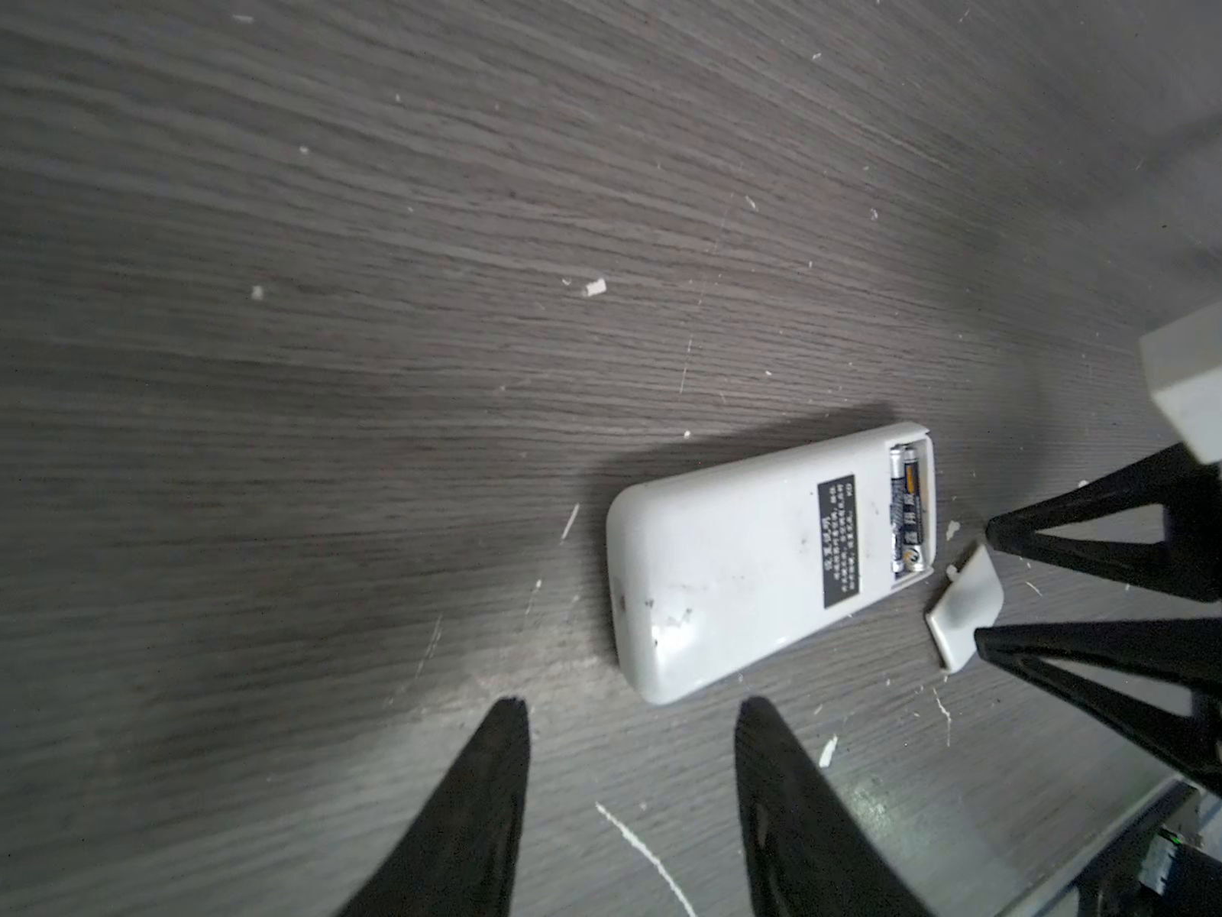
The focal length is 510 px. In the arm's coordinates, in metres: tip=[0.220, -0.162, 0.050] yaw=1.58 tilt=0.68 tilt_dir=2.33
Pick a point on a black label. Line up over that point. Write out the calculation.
Black label: pixel (835, 491)
Spot straight below the gripper: (535, 652)
Error right in the picture ~ 0.088 m
Error up in the picture ~ 0.034 m
Picture right, in the arm's axes = (cos(yaw), sin(yaw)) = (cos(1.58), sin(1.58)) = (-0.009, 1.000)
Picture up, in the arm's axes = (-sin(yaw), cos(yaw)) = (-1.000, -0.009)
Move = error right * picture right + error up * picture up = 0.088 * (-0.009, 1.000) + 0.034 * (-1.000, -0.009) = (-0.035, 0.088) m
New position = tip + move = (0.220, -0.162) + (-0.035, 0.088) = (0.185, -0.074) m
Distance to move = sqrt((-0.035)**2 + 0.088**2) = 0.095 m
Lined up to begin with (within 0.02 m)? 0.095 >= 0.02, so no
